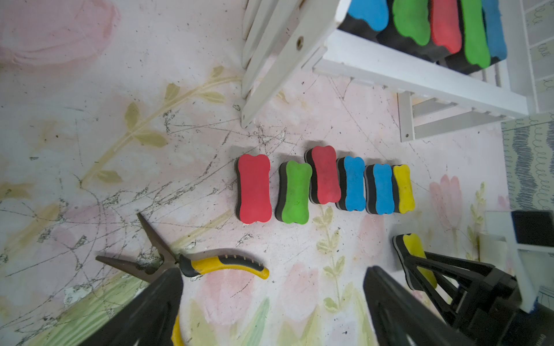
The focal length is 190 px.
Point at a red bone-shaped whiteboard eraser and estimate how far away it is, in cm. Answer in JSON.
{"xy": [252, 167], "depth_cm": 21.8}
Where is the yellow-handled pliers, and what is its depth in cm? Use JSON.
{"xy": [193, 268], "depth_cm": 19.1}
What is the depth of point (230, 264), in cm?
20.3
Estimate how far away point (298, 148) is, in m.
0.27
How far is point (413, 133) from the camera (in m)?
0.33
